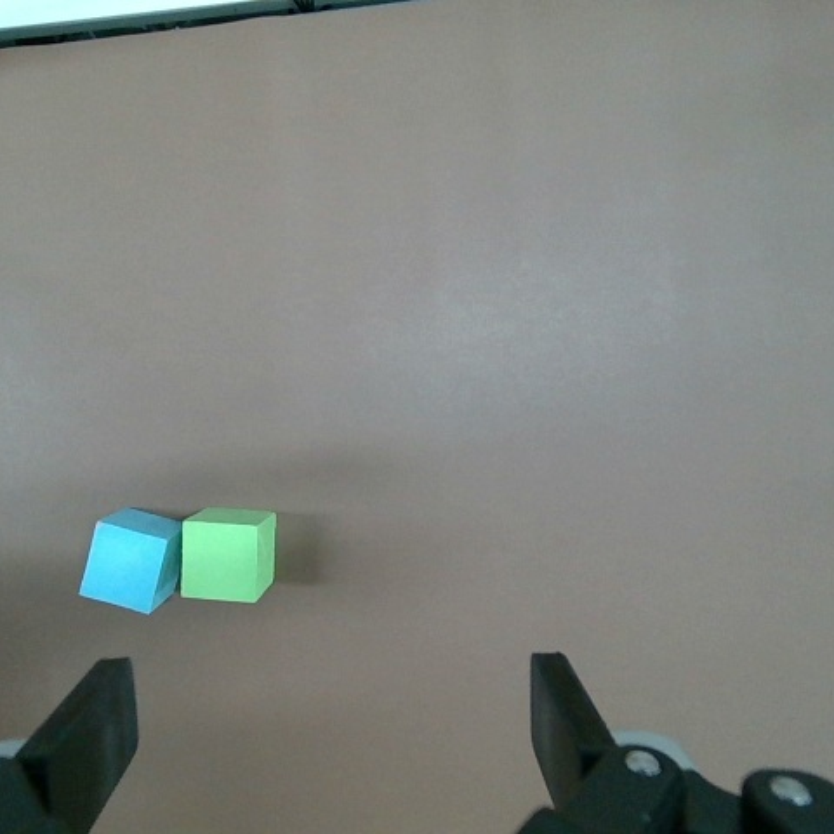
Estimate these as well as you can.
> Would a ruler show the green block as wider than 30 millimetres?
Yes
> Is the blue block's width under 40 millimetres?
No
